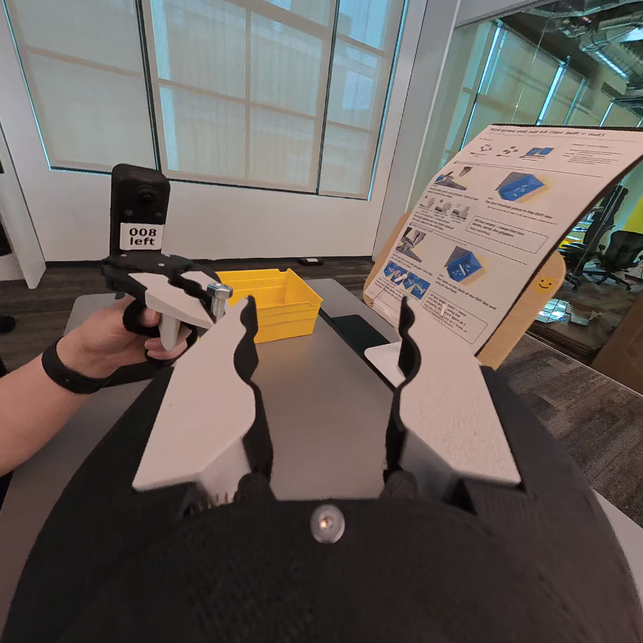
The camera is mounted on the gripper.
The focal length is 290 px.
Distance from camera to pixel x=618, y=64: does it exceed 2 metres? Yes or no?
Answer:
yes
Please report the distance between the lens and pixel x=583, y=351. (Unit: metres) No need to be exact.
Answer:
I'd estimate 2.26 metres.
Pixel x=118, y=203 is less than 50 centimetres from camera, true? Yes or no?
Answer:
yes
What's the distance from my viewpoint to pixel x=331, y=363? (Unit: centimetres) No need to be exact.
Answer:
It's about 66 centimetres away.
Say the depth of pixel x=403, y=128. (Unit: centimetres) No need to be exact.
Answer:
324 centimetres or so.
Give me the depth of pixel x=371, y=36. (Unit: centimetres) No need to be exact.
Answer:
Roughly 278 centimetres from the viewpoint.
